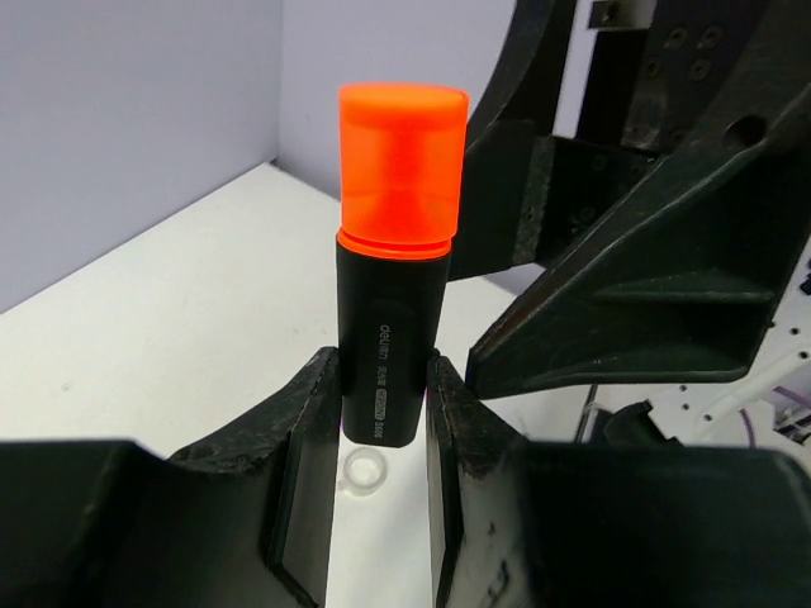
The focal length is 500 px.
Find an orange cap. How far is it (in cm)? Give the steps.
Position in the image: (401, 129)
Endpoints: (402, 259), (404, 84)
Size in the image = √((404 - 402)² + (259 - 84)²) = 175 px
Real size ≈ 3.7 cm
Depth = focal length · real size / size in the image = 500 · 3.7 / 175 = 10.6 cm
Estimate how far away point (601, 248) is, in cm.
11.3
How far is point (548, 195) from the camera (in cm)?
18.5
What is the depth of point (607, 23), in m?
0.165
